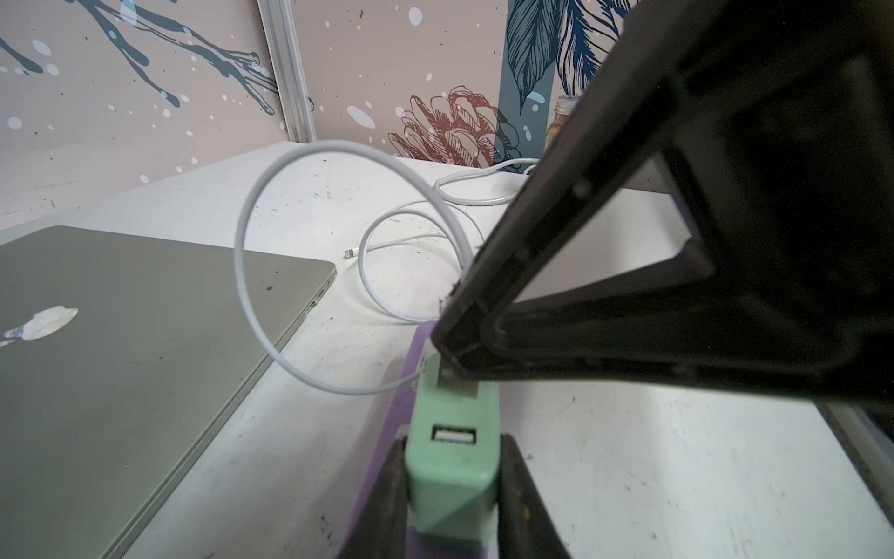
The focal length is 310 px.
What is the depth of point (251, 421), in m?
0.166
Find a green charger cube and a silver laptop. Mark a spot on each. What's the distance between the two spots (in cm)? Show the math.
Green charger cube: at (451, 459), depth ≈ 7.7 cm
Silver laptop: at (122, 391), depth ≈ 16.4 cm
Difference across the image ≈ 17.2 cm
Depth difference = 16.4 - 7.7 = 8.7 cm
Distance = √(difference across the image² + depth difference²) = √(17.2² + 8.7²) = 19.3 cm
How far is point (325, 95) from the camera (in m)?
0.635
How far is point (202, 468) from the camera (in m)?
0.147
